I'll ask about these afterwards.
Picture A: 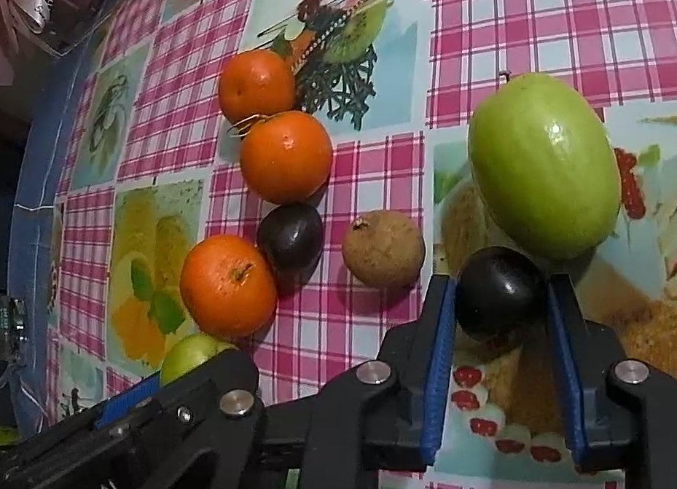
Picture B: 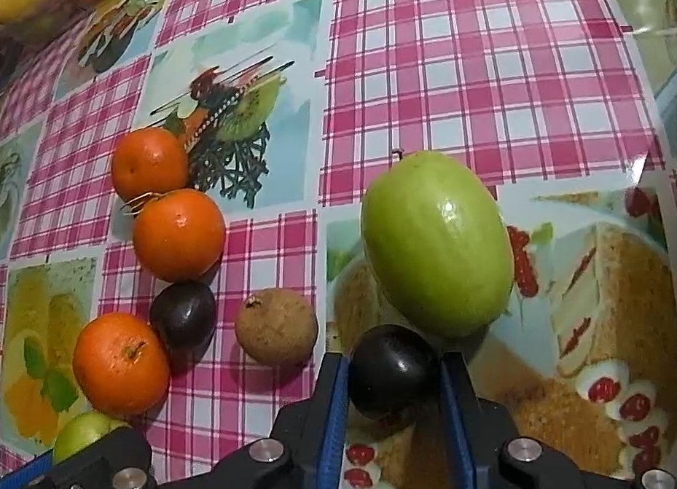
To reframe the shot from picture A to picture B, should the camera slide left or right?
right
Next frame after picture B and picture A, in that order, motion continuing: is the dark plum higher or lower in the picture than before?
higher
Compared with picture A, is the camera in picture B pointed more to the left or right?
right
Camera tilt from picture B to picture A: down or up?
down
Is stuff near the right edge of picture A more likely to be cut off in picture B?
no
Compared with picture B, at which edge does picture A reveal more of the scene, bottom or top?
bottom
